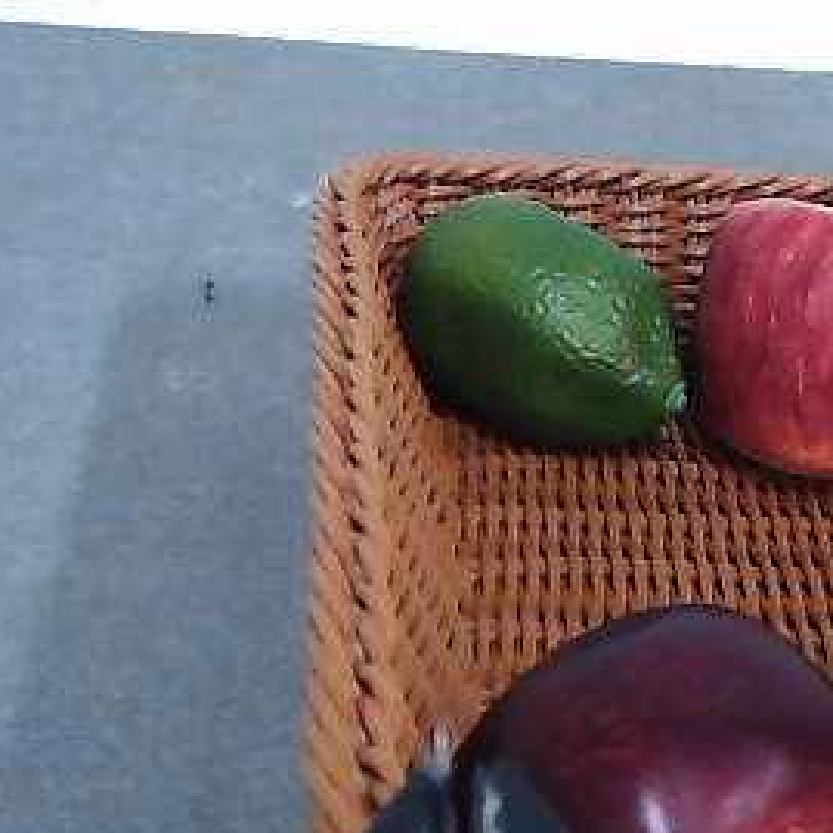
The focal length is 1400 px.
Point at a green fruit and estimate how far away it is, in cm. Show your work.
Location: (537, 323)
Edge pixels: (406, 260), (683, 398)
Apparent size = √((683 - 406)² + (398 - 260)²) = 309 px
Real size ≈ 8.2 cm
Depth = focal length × real size / apparent size = 1400 × 8.2 / 309 = 37.2 cm
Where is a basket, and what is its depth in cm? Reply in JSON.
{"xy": [469, 549], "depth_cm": 33.6}
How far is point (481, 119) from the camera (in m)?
0.630
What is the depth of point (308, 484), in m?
0.374
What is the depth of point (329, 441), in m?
0.274
